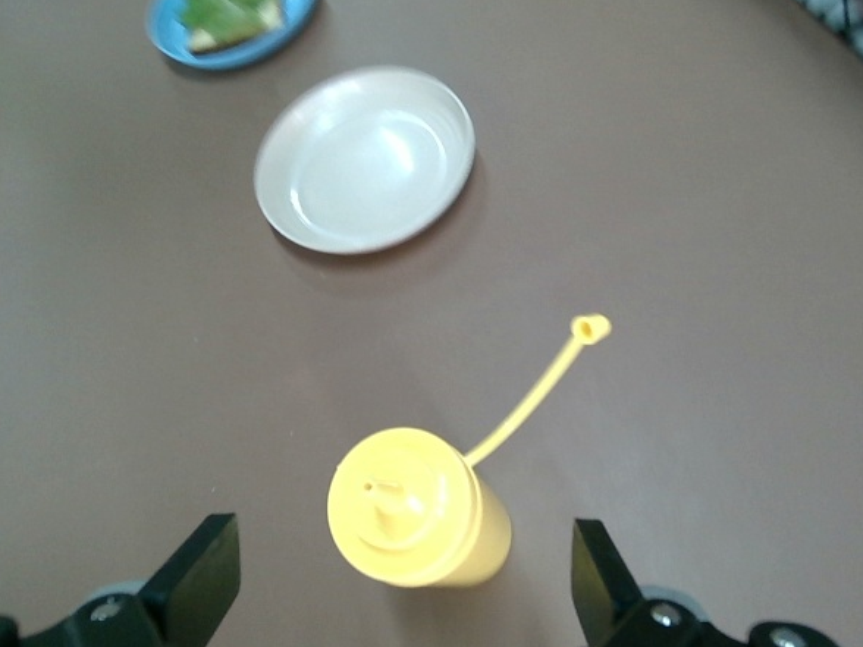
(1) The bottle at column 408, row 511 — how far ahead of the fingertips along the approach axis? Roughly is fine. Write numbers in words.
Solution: five centimetres
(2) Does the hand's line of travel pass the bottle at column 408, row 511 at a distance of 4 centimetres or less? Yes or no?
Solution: yes
